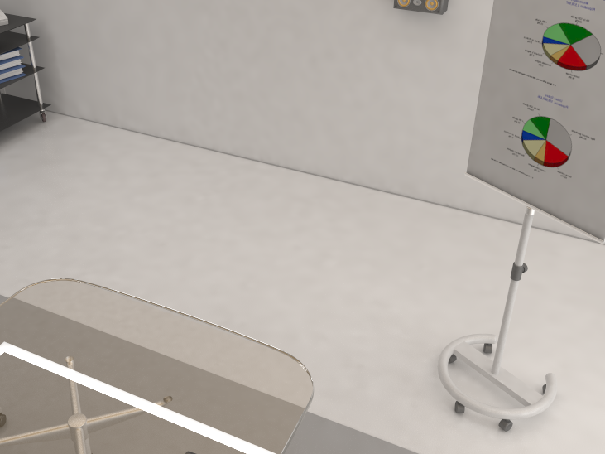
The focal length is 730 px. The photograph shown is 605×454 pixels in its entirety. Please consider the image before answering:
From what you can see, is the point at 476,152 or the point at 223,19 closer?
the point at 476,152

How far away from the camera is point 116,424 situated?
240 centimetres

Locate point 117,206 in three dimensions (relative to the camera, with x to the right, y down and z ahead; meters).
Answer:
(-1.25, -0.14, 4.92)

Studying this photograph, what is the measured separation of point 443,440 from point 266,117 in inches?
109

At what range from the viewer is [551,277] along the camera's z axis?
4369 mm

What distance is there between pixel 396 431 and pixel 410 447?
103 millimetres

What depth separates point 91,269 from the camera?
4.31 meters

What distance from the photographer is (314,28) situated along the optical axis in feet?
15.7

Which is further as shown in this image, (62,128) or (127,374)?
(62,128)

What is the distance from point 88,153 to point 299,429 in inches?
123

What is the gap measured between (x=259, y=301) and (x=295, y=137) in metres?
1.58

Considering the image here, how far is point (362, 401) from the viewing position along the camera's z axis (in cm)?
350

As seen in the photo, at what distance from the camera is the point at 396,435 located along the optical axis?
3.33 metres

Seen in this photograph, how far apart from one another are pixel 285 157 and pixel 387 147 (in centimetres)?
81

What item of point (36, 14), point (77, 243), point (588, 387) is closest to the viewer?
point (588, 387)

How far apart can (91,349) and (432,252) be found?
2.46 metres

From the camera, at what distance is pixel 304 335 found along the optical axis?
12.7 feet

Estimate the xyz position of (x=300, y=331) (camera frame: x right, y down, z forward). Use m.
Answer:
(-0.01, 0.55, 3.90)

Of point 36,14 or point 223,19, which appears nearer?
point 223,19

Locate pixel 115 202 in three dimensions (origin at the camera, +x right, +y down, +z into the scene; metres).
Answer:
(-1.28, -0.17, 4.96)

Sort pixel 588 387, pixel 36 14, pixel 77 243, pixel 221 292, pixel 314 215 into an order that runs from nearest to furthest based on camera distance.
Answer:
pixel 588 387, pixel 221 292, pixel 77 243, pixel 314 215, pixel 36 14

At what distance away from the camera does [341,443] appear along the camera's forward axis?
10.8ft

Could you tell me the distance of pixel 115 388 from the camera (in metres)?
2.53
